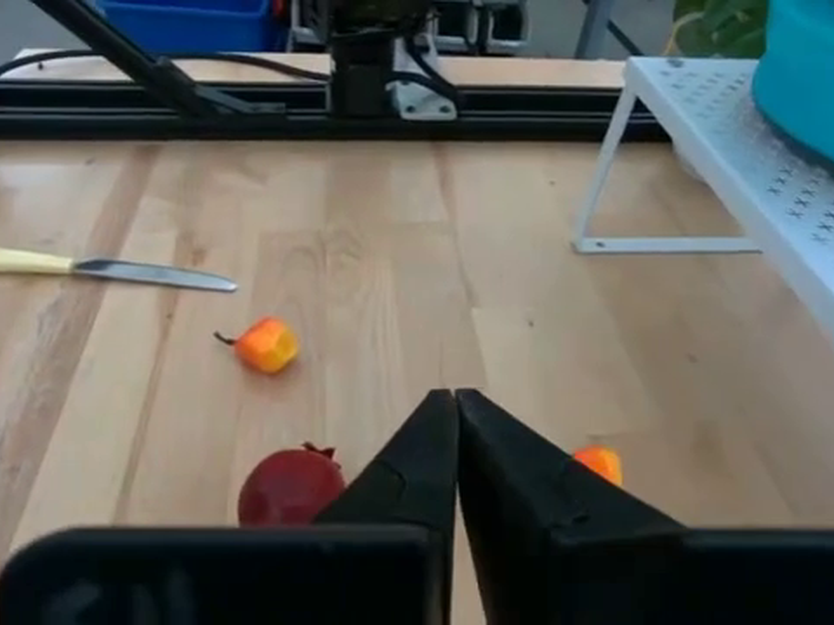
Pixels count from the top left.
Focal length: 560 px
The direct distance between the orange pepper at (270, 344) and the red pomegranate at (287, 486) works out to 10 cm.
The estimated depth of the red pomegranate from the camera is 23 cm.
